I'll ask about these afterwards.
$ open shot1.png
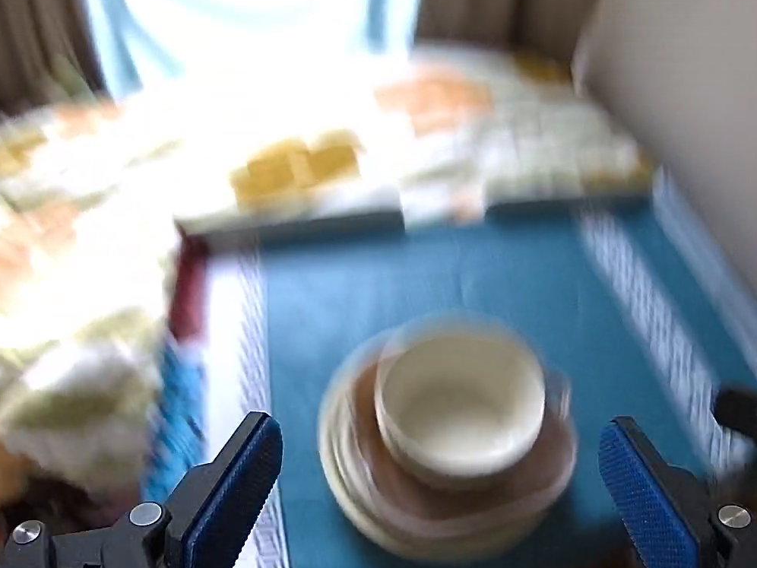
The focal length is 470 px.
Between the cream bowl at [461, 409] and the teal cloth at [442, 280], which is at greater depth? teal cloth
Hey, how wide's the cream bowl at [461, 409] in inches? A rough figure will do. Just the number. 5
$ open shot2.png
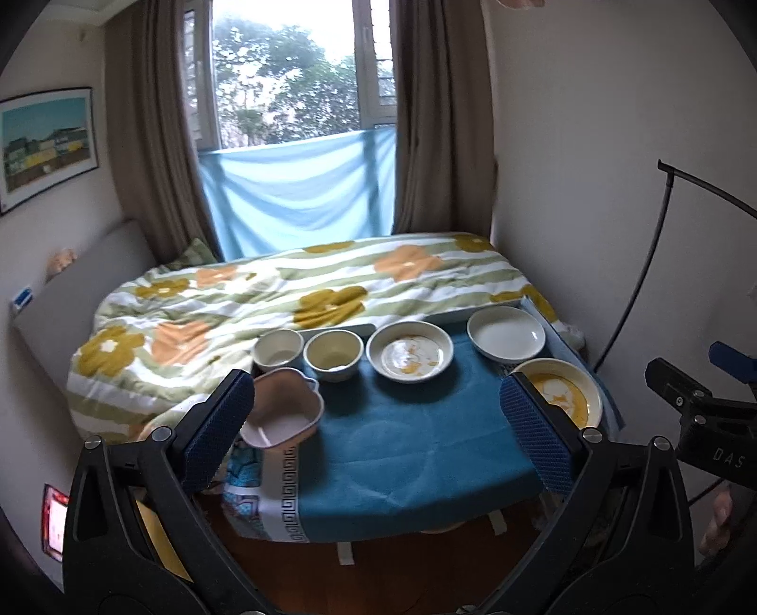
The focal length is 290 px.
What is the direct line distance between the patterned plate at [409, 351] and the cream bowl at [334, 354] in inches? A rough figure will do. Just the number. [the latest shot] 6
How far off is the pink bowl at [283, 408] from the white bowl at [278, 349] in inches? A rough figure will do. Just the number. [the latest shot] 6
